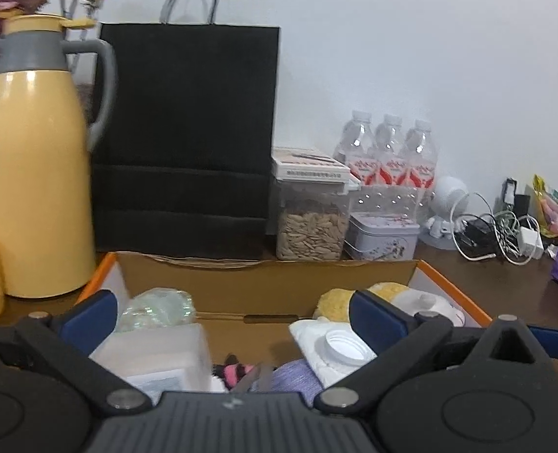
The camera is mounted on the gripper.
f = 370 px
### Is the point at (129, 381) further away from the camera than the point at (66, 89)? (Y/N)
N

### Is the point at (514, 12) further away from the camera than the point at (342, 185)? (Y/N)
Y

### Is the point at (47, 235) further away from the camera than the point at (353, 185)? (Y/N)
N

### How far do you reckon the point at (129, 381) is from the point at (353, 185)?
38.3 centimetres

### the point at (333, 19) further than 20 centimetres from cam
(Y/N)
Y

